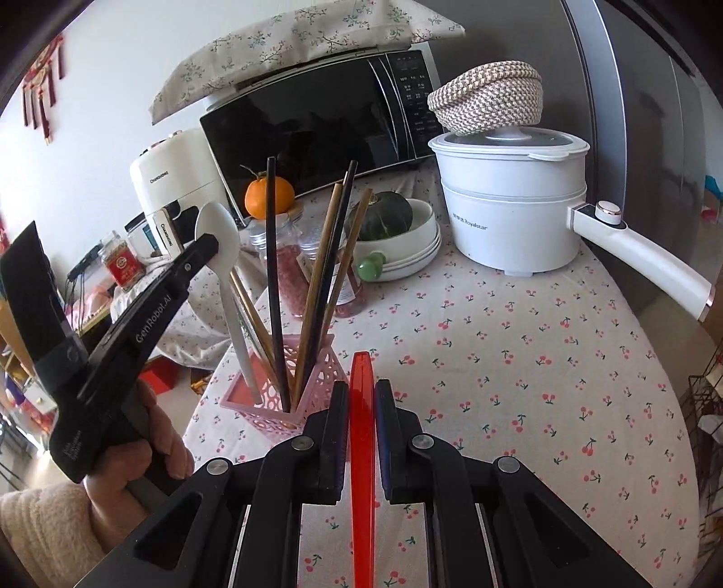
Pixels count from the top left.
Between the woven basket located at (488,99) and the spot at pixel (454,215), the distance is 17.3 cm.
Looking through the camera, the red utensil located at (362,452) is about 10.6 cm away.
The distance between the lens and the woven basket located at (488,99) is 22.7 cm.
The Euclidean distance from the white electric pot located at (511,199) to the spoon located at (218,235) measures 29.8 cm.
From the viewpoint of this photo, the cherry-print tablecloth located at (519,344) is 26.8 cm away.
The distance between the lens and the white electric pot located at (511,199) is 26.5 cm.
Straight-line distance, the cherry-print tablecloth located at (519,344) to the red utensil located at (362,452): 23.6 cm.
